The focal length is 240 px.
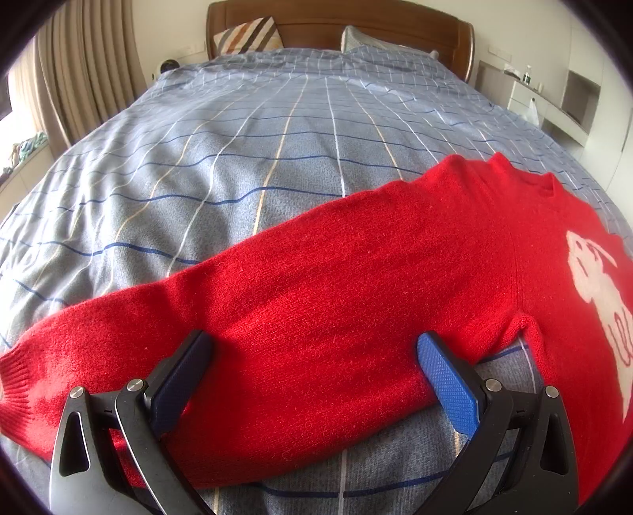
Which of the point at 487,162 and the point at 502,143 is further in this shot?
the point at 502,143

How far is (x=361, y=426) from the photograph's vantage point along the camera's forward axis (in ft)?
0.232

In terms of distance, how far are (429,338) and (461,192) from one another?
124 millimetres

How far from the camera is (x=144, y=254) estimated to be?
11.3 centimetres

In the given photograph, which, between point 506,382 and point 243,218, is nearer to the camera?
point 506,382

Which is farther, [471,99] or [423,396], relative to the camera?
[471,99]

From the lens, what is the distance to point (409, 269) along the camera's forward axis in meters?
0.110

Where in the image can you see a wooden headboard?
(336, 20)

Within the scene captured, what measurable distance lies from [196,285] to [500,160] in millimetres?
316

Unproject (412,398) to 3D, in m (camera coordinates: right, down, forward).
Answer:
(0.038, 0.051, 0.077)

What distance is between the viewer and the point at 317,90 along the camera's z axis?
390 mm

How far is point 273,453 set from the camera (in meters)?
0.064

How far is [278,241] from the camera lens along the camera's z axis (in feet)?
0.377

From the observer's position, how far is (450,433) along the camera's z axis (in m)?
0.066

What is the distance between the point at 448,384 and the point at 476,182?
0.583 feet

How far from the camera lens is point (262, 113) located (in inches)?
9.97

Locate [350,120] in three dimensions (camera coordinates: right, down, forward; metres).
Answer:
(0.043, -0.165, 0.244)

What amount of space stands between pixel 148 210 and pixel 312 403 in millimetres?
155
